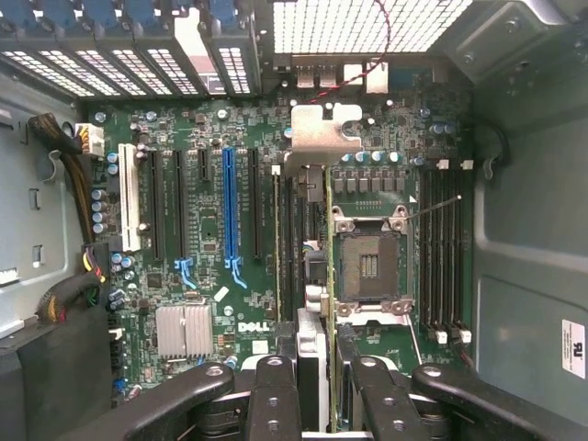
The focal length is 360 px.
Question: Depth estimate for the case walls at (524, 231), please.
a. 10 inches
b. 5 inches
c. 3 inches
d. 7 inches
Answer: a

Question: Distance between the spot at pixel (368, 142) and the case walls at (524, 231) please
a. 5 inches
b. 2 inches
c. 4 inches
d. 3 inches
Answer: a

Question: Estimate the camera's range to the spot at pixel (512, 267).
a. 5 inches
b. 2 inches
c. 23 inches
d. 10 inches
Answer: d

